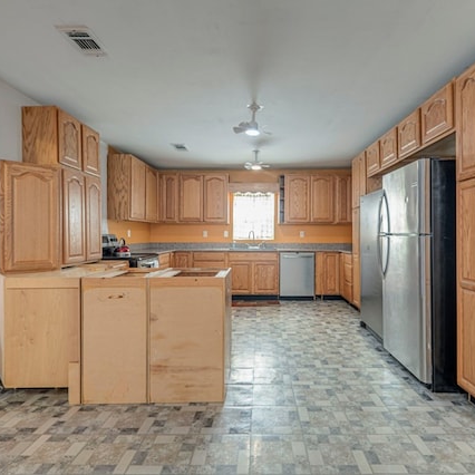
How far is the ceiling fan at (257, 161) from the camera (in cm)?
542.2
